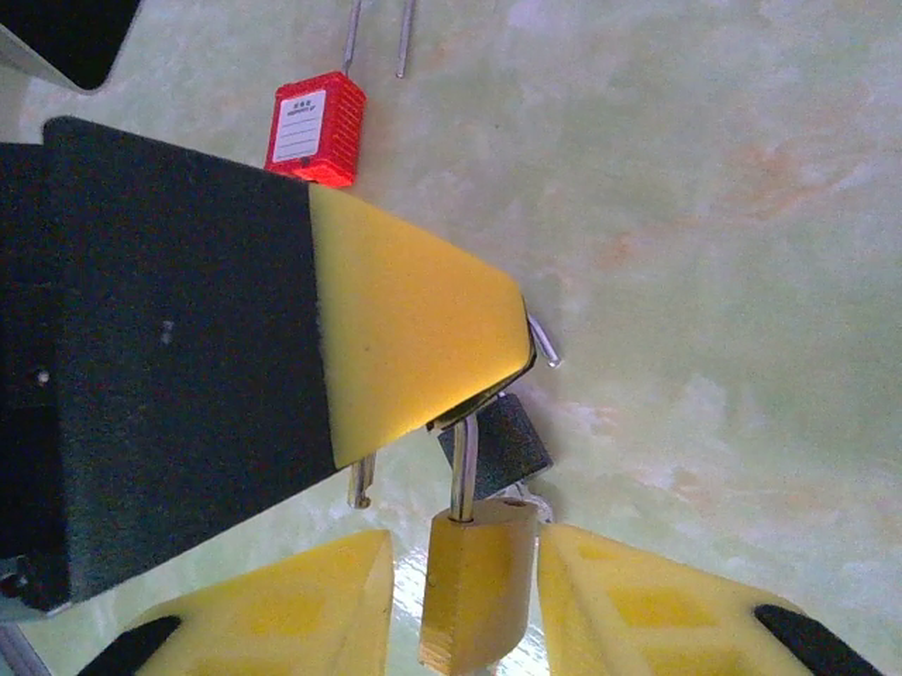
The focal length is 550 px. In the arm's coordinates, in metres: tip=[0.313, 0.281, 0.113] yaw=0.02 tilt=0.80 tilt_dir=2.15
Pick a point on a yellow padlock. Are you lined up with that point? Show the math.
Yellow padlock: at (479, 585)
Going straight down, the gripper lands at: (465, 553)
Error right in the picture ≈ 0.004 m
Error up in the picture ≈ -0.004 m
Picture right, in the arm's axes = (cos(yaw), sin(yaw)) = (cos(0.02), sin(0.02)) = (1.000, 0.020)
Picture up, in the arm's axes = (-sin(yaw), cos(yaw)) = (-0.020, 1.000)
Move = error right * picture right + error up * picture up = 0.004 * (1.000, 0.020) + (-0.004) * (-0.020, 1.000) = (0.004, -0.004) m
Target = tip + move = (0.313, 0.281) + (0.004, -0.004) = (0.317, 0.277) m
Distance to move = sqrt(0.004^2 + (-0.004)^2) = 0.006 m
Lined up (within 0.02 m)? 0.006 < 0.02, so yes
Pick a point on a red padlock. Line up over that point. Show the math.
Red padlock: at (316, 130)
Going straight down, the gripper lands at: (465, 553)
Error right in the picture ≈ -0.106 m
Error up in the picture ≈ 0.156 m
Picture right, in the arm's axes = (cos(yaw), sin(yaw)) = (cos(0.02), sin(0.02)) = (1.000, 0.020)
Picture up, in the arm's axes = (-sin(yaw), cos(yaw)) = (-0.020, 1.000)
Move = error right * picture right + error up * picture up = -0.106 * (1.000, 0.020) + 0.156 * (-0.020, 1.000) = (-0.109, 0.154) m
Target = tip + move = (0.313, 0.281) + (-0.109, 0.154) = (0.204, 0.435) m
Distance to move = sqrt((-0.109)^2 + 0.154^2) = 0.189 m
Already lined up (within 0.02 m)? 0.189 >= 0.02, so no
